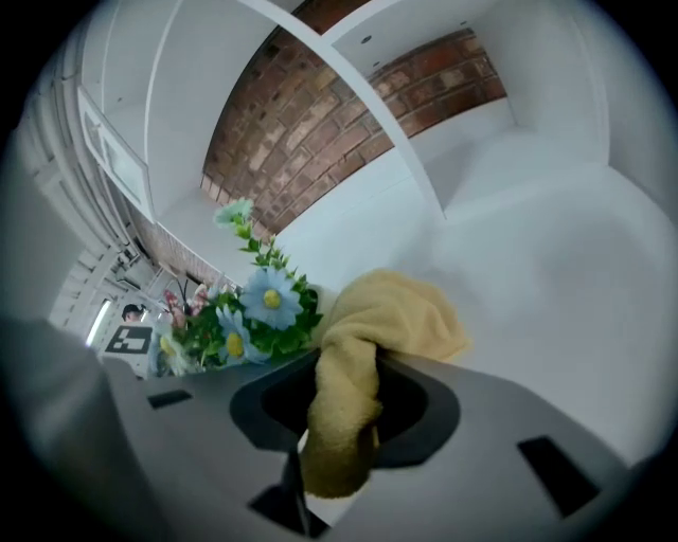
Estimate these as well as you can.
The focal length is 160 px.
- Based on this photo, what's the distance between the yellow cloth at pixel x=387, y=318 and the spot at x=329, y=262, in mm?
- About 265 millimetres
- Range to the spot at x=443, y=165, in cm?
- About 25.6 centimetres
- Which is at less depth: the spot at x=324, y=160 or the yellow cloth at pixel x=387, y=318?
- The yellow cloth at pixel x=387, y=318
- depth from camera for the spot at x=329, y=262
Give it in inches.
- About 13.9 inches
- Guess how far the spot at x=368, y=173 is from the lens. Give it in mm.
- About 381 millimetres
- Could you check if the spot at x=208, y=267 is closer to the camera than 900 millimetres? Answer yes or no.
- No
